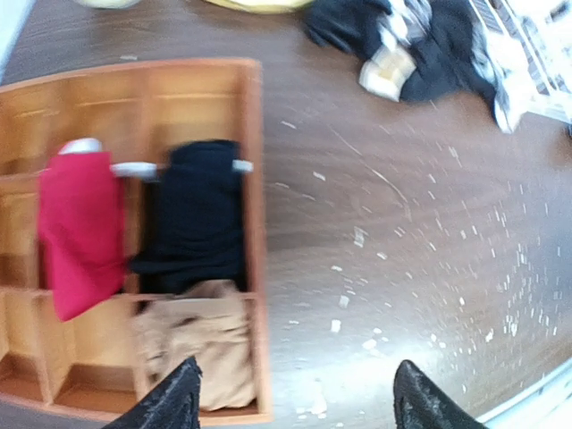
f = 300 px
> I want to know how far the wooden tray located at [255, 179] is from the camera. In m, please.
Roughly 0.199 meters.
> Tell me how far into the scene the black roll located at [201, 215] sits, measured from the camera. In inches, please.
Somewhere near 7.1 inches.
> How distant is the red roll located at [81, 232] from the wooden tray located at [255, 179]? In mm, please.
Best guess: 120 millimeters.
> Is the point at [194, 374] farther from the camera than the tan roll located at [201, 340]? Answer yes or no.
no
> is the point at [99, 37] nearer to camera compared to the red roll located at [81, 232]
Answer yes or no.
no
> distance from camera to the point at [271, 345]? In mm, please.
Looks like 230 millimeters.
